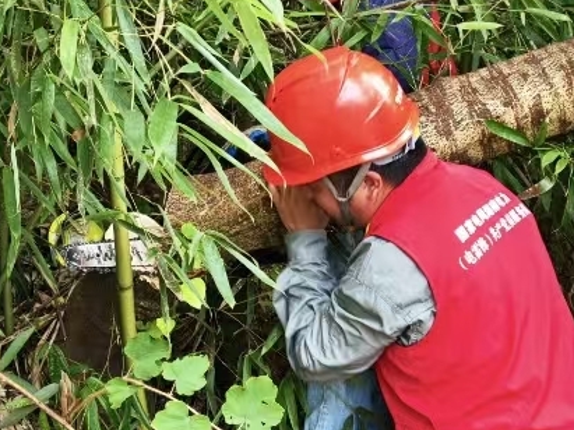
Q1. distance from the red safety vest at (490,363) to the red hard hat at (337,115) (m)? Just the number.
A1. 0.51

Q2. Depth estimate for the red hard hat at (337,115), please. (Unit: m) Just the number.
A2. 2.17

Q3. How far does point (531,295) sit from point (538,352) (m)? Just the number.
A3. 0.10

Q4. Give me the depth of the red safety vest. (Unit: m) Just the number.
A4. 2.24

